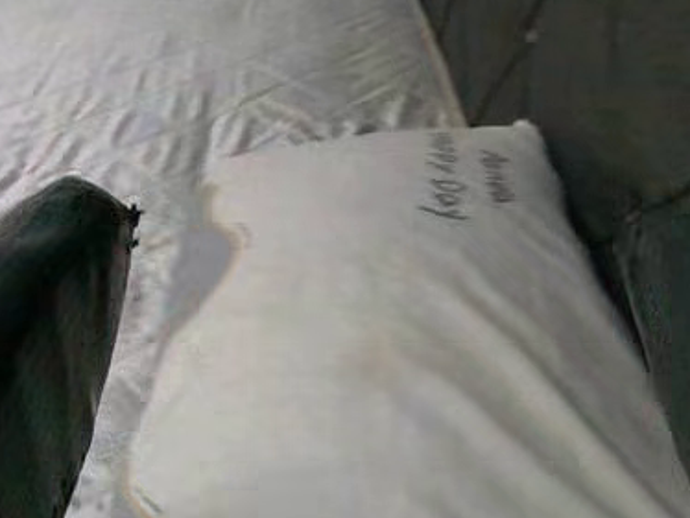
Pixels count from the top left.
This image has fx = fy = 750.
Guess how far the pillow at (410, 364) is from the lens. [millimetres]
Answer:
approx. 402 mm
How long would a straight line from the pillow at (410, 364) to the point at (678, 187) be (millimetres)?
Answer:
approx. 197 mm
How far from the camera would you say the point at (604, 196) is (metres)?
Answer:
approx. 0.559 m
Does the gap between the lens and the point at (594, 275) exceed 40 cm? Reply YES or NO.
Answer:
YES
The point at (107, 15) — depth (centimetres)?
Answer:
approx. 120.2 cm
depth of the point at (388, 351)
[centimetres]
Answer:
approx. 40.9 cm
